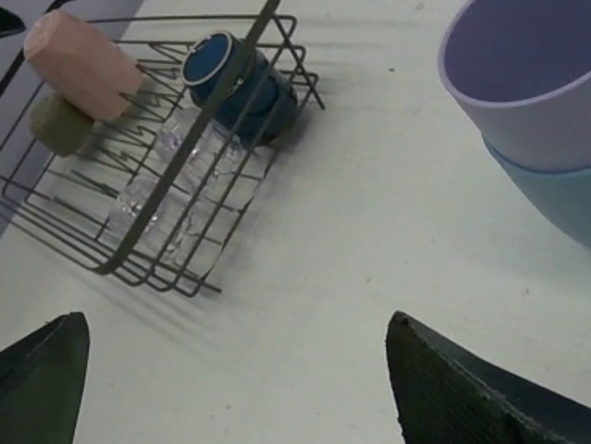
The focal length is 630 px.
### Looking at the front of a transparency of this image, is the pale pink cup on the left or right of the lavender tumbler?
Left.

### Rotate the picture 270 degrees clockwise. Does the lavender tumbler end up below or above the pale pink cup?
Above.

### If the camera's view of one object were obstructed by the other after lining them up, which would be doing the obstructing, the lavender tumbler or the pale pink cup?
The lavender tumbler.

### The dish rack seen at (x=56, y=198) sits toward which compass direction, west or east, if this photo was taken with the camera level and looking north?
West.

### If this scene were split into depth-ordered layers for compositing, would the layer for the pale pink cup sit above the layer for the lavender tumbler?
No.

